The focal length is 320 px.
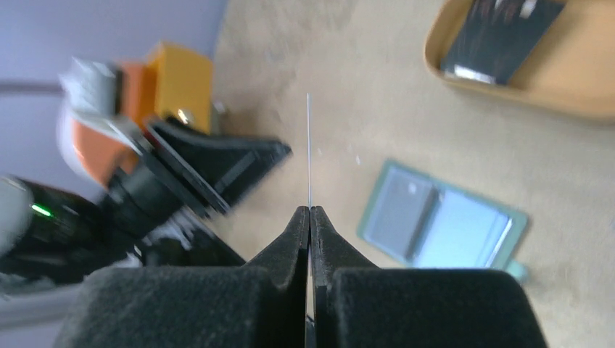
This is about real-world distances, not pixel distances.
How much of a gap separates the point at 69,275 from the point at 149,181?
107mm

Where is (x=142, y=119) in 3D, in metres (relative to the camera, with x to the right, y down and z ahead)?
(-0.290, -0.101, 0.531)

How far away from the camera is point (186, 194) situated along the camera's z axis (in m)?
0.27

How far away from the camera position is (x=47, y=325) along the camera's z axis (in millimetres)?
622

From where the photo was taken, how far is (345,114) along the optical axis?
0.44m

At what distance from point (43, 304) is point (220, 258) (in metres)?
0.37

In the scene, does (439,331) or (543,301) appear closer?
(439,331)

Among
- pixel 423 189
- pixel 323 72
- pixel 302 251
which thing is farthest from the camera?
pixel 323 72

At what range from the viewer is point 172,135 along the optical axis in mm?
262

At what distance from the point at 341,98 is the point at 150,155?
0.27 meters

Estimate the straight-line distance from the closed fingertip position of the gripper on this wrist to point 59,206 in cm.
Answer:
19.9

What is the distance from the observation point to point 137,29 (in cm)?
65.8

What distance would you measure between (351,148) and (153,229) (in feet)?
0.84

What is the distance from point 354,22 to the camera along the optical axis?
44.7cm

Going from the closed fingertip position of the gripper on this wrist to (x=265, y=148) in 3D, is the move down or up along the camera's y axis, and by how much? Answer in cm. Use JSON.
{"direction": "up", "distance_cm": 4.4}

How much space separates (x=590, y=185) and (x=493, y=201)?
0.07m

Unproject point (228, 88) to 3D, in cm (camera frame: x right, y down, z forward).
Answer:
(-18.0, -19.1, 66.3)

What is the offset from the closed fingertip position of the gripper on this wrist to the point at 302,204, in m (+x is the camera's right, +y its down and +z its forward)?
(-0.016, 0.025, 0.344)

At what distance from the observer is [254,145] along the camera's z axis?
288mm

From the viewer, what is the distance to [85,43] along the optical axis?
60.8 centimetres

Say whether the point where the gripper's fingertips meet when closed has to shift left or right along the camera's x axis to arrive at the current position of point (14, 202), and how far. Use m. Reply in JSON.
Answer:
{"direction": "left", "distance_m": 0.194}

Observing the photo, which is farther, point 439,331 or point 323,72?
point 323,72

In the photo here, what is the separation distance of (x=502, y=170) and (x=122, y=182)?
1.164 feet

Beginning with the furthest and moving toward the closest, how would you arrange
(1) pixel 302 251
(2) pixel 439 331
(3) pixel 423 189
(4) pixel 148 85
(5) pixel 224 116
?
(5) pixel 224 116
(4) pixel 148 85
(3) pixel 423 189
(1) pixel 302 251
(2) pixel 439 331

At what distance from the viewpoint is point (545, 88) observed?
28.0 centimetres

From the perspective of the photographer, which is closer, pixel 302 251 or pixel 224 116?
pixel 302 251

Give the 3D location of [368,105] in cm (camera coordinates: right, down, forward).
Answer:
(7.3, -9.8, 41.6)
